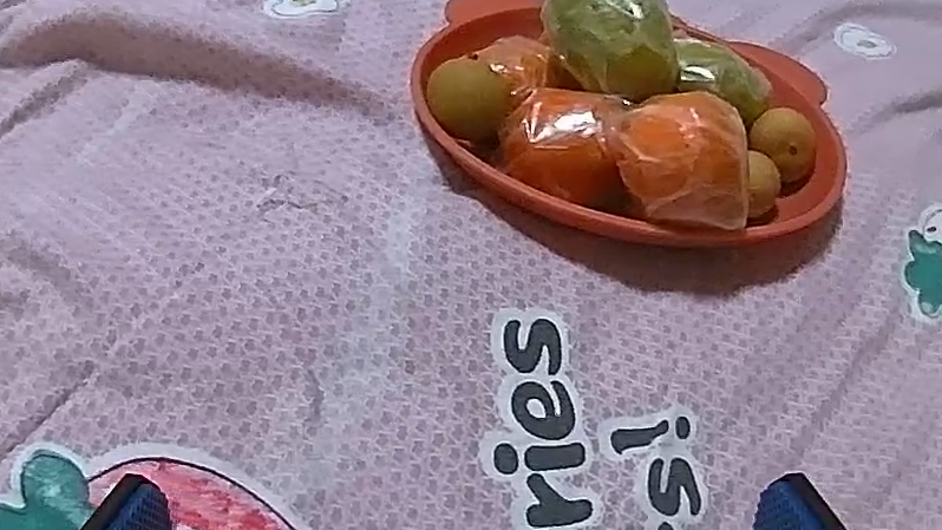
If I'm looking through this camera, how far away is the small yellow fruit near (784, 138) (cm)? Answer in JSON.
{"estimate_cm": 23.4}
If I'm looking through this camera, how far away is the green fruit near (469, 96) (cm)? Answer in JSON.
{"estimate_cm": 22.1}
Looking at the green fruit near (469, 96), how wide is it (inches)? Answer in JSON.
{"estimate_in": 1.1}
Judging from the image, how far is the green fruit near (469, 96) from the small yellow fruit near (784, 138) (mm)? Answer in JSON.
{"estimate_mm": 112}
